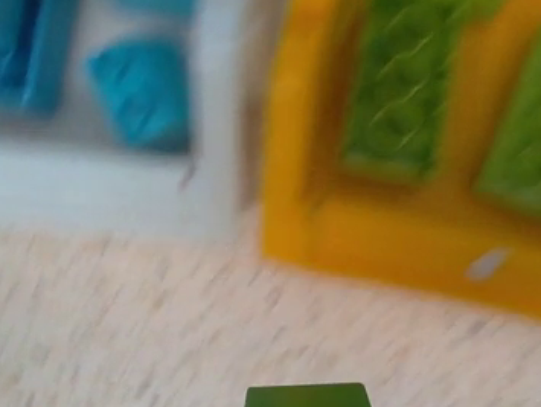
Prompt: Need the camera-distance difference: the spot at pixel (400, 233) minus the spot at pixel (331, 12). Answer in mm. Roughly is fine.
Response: 24 mm

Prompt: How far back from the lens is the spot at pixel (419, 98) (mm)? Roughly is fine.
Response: 189 mm

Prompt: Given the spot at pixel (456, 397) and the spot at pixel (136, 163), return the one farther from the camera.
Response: The spot at pixel (456, 397)

